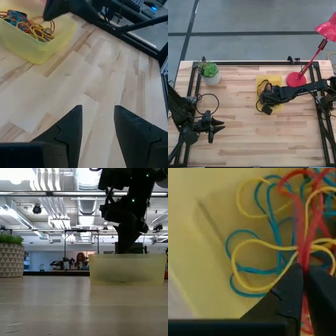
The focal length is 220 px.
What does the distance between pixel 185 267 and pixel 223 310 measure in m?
0.045

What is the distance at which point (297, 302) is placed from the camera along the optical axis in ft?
0.220

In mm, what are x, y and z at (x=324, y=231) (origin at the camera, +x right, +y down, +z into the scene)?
(52, -14, 150)

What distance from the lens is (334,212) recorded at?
0.146 metres

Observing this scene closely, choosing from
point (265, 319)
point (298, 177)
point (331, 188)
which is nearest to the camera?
point (265, 319)

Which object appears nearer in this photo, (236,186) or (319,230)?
(319,230)

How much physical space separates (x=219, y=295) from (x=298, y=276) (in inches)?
4.19

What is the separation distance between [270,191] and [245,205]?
0.023 metres

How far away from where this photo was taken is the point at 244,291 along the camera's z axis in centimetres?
18.0

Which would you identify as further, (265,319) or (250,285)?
(250,285)

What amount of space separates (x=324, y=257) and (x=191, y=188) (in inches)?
4.58

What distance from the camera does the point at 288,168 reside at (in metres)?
0.170

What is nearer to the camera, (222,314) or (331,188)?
(331,188)

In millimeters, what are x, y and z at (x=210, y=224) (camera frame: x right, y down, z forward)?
(-32, -22, 179)

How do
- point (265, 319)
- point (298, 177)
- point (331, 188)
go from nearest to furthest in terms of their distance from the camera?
point (265, 319), point (331, 188), point (298, 177)

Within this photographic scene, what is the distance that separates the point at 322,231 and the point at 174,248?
0.115 metres

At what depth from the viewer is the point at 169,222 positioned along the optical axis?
18.1cm

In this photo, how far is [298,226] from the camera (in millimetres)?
165

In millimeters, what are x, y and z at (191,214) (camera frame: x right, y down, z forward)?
(-47, -30, 179)

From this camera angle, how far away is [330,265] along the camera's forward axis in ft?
0.502

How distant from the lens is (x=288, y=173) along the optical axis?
0.168m

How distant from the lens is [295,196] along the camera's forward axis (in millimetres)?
160

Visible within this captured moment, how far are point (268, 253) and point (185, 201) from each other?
0.078 m
